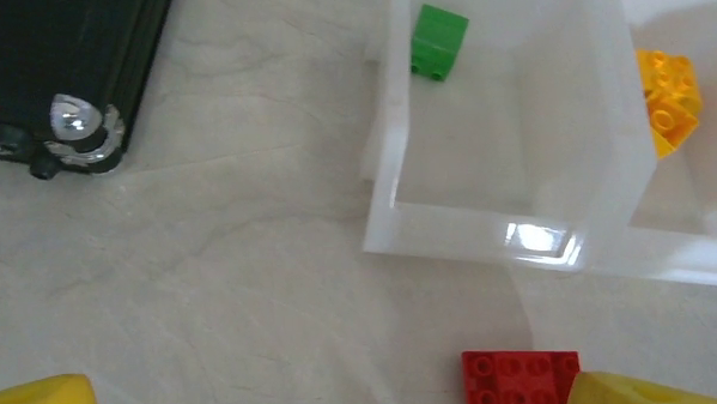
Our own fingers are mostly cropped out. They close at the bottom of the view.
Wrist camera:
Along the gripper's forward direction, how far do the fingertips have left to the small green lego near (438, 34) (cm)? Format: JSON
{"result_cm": 25.2}

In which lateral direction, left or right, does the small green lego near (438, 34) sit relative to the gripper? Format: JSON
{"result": "right"}

